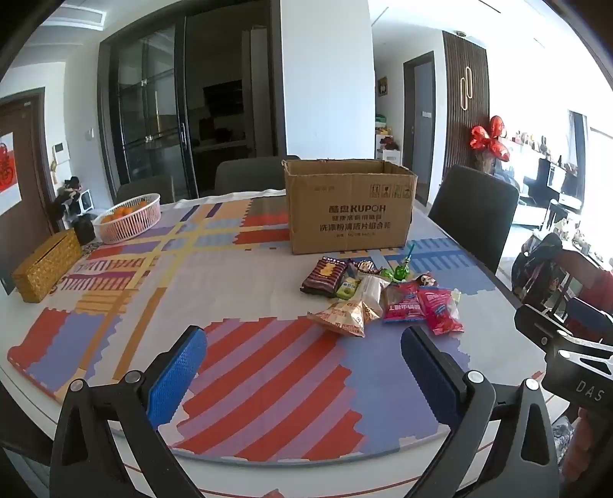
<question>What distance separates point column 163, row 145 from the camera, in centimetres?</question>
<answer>Around 144.2 centimetres</answer>
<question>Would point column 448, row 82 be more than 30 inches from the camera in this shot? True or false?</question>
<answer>True</answer>
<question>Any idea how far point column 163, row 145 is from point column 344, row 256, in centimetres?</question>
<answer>Around 179.4 centimetres</answer>
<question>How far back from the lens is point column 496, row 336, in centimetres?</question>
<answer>Around 23.7 centimetres</answer>
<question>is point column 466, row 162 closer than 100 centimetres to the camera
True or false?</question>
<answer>False</answer>
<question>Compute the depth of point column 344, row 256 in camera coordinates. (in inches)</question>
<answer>Around 16.7 inches</answer>
